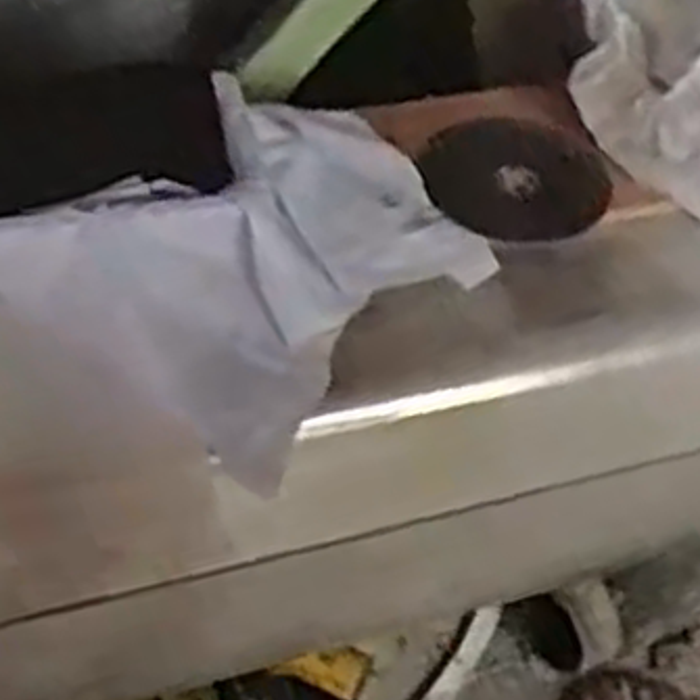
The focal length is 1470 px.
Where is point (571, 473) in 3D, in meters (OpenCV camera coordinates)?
(0.123, 0.069, 0.816)

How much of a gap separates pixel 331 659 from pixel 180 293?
306 millimetres

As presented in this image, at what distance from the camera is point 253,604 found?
783 mm

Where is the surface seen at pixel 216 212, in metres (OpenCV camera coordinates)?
(-0.069, -0.071, 0.768)

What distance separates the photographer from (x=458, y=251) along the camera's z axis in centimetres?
81.6

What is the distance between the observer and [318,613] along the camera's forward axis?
0.81 m

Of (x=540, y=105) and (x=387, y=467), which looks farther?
(x=540, y=105)

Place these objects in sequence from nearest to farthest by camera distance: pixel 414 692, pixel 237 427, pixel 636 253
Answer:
pixel 237 427
pixel 636 253
pixel 414 692

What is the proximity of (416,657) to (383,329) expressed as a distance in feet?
1.09

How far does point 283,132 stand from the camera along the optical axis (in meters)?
0.85

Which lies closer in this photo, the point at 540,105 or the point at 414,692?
the point at 540,105

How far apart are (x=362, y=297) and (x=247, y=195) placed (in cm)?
8.1

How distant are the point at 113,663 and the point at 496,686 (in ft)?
1.12

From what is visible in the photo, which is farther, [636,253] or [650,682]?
[650,682]

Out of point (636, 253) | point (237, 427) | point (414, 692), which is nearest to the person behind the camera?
point (237, 427)

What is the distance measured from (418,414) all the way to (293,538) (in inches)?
3.70

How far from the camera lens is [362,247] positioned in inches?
31.27

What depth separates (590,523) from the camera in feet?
2.71

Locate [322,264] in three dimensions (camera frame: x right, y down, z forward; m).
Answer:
(-0.014, -0.045, 0.781)

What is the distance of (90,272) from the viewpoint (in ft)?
2.46

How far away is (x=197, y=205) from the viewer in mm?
768

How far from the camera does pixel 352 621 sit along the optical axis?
81.5cm

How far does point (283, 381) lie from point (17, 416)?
0.448ft
